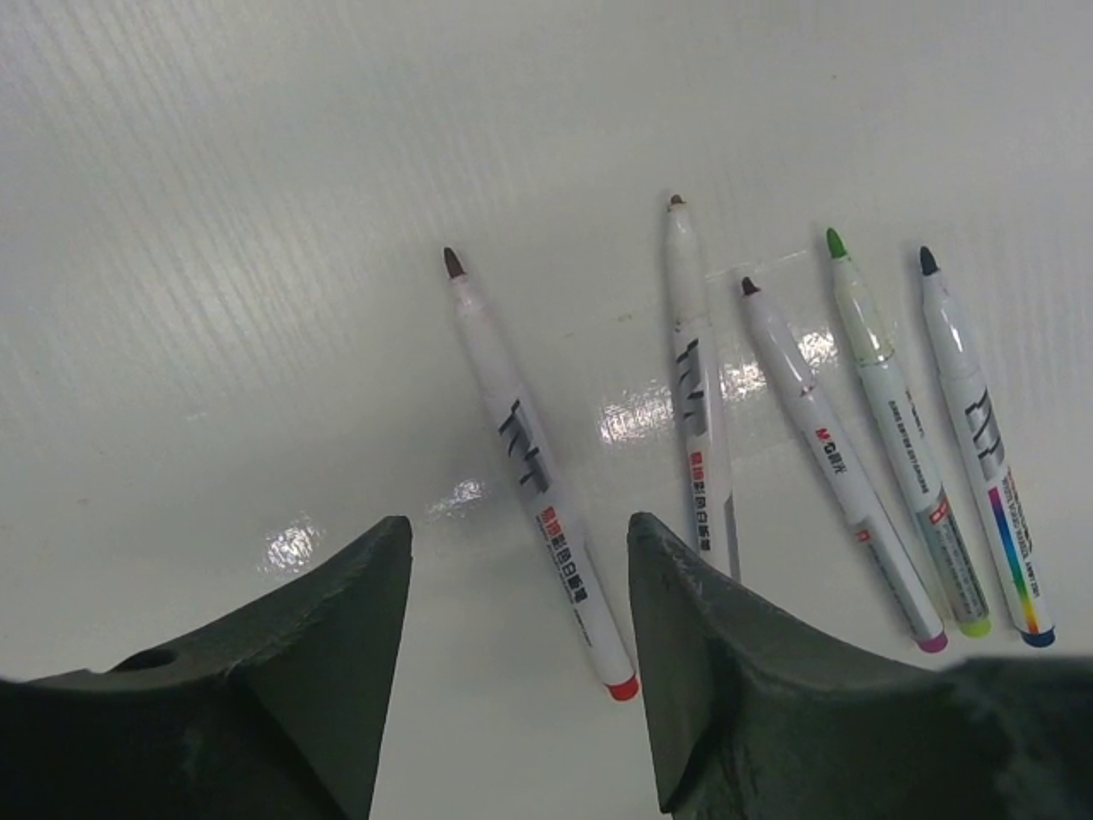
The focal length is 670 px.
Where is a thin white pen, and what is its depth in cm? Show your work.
Position in the image: (701, 414)
Opposite edges: (675, 391), (720, 386)
Size in pixels = √((720 − 675)² + (391 − 386)²) = 45 px
Actual size ≈ 1.1 cm
Depth = focal length × actual size ÷ size in pixels = 670 × 1.1 ÷ 45 = 16.4 cm
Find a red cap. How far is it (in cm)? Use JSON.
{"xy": [624, 691], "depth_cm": 19.3}
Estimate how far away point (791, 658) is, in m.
0.074
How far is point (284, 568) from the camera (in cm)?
17.5
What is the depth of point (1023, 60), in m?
0.154
